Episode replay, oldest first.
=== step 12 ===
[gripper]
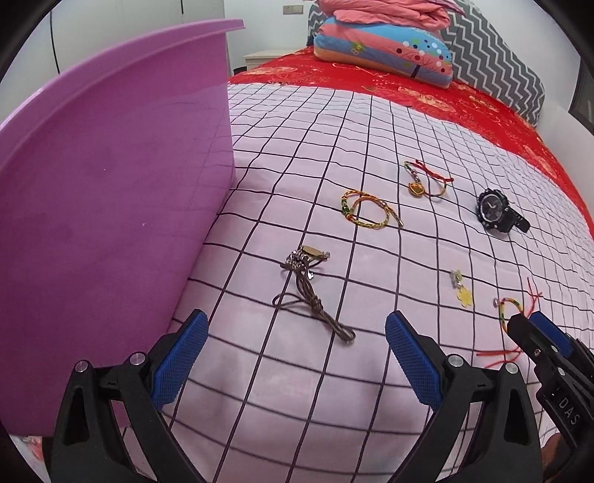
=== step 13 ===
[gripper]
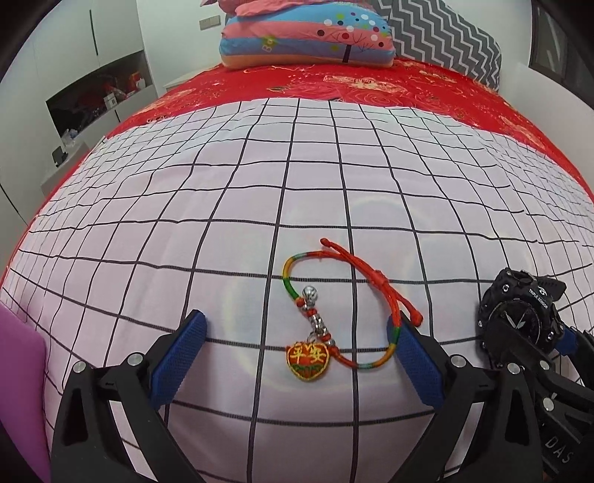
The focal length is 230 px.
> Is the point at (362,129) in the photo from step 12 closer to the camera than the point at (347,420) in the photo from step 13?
No
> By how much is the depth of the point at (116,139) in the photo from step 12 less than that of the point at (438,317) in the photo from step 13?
1.5 inches
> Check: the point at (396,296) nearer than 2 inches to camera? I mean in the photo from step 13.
No
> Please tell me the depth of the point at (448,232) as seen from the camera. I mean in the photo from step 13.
Approx. 5.7 inches
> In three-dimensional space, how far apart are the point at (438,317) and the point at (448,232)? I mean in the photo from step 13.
Approx. 2.8 inches
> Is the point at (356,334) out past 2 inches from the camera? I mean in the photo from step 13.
Yes
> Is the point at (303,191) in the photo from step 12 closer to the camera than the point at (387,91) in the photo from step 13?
Yes
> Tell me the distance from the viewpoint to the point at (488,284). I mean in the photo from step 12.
Approx. 7.3 inches
